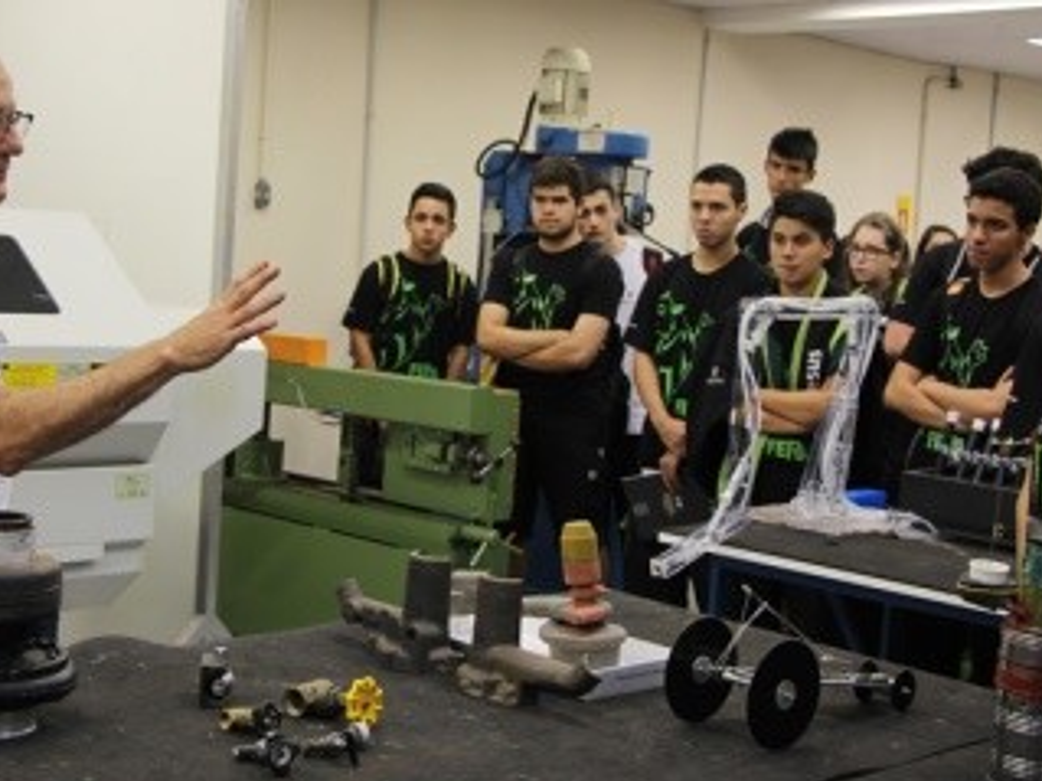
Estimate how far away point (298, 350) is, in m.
4.371
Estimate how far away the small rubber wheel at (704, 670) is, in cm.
174.2
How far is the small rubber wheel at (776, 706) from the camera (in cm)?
168.7
